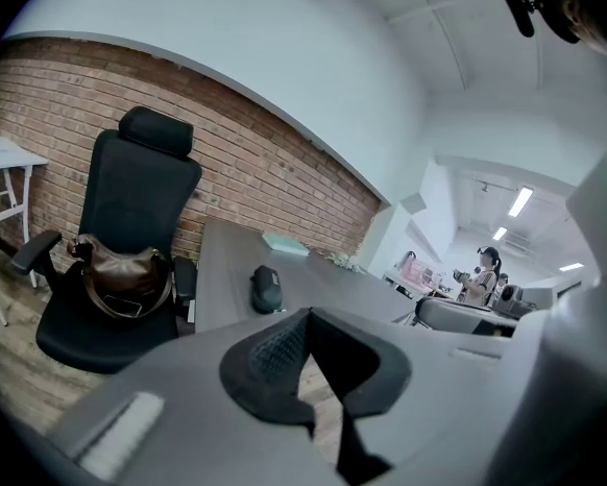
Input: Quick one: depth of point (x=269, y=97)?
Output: about 579 mm
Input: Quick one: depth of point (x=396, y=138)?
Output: about 1142 mm
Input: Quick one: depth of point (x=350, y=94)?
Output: about 766 mm
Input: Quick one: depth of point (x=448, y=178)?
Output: about 2351 mm
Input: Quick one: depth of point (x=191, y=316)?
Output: about 859 mm
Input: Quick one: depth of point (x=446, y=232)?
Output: about 3418 mm
